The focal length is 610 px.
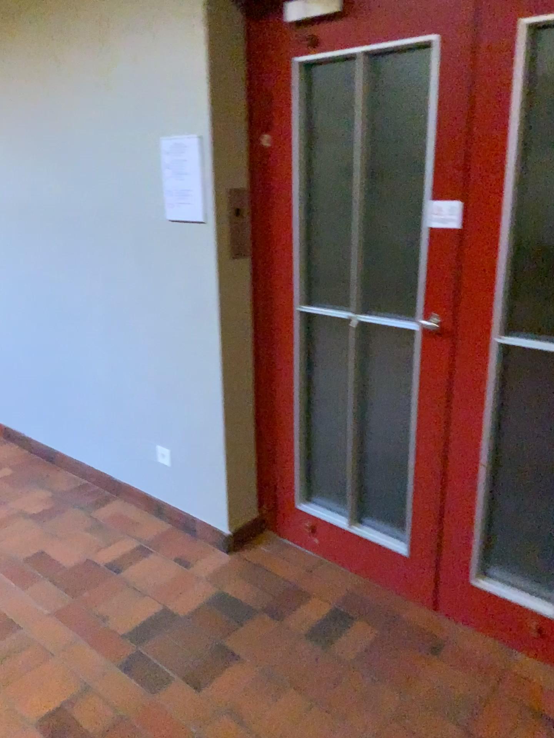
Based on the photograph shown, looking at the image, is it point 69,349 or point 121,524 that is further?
point 69,349

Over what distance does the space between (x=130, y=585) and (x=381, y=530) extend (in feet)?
3.36

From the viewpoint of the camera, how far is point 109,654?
210 centimetres

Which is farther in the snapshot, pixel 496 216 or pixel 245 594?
pixel 245 594

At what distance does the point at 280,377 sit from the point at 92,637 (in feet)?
3.85

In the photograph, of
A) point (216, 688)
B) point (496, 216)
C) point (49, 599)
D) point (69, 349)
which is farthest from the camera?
point (69, 349)

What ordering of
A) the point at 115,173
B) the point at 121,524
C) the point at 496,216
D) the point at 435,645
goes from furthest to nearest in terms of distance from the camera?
the point at 121,524 → the point at 115,173 → the point at 435,645 → the point at 496,216

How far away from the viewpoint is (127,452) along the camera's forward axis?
303 centimetres

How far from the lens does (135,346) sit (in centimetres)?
277

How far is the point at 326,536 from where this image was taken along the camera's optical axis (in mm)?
2586

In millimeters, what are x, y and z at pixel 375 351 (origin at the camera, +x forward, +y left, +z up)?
(4086, -661, 61)

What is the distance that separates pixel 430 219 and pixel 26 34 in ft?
6.82

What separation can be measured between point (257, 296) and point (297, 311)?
196 mm

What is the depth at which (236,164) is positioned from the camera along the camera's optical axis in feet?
7.68

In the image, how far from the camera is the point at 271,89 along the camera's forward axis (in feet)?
7.34

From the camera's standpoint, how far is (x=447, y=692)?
1922 millimetres

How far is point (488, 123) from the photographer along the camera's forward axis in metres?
1.74

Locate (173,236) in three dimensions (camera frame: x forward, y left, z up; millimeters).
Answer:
(2430, 406, 493)

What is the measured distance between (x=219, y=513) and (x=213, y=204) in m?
1.30

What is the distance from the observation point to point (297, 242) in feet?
7.75

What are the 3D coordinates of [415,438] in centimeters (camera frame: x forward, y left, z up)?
(215, -49, -27)

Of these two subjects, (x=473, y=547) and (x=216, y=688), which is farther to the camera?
(x=473, y=547)

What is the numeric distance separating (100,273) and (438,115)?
5.39ft
